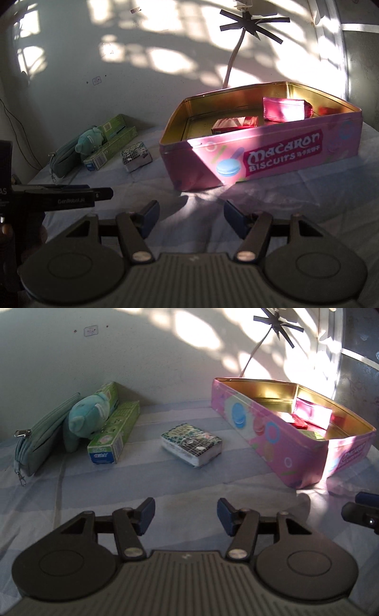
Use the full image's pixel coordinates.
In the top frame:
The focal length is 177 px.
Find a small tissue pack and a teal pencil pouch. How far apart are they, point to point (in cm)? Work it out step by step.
Small tissue pack: at (136, 156), depth: about 32.1 cm
Teal pencil pouch: at (63, 161), depth: about 37.6 cm
Gap across the image: about 24.0 cm
Depth gap = 37.6 - 32.1 = 5.5 cm
Straight-line distance = sqrt(gap across the image^2 + depth gap^2) = sqrt(24.0^2 + 5.5^2) = 24.6 cm
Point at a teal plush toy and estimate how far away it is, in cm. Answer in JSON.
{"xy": [89, 141], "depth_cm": 37.7}
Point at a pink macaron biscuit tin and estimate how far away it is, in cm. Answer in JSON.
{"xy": [272, 156], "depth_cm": 19.9}
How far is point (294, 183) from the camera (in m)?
0.193
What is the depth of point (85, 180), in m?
0.352
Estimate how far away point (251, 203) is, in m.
0.191
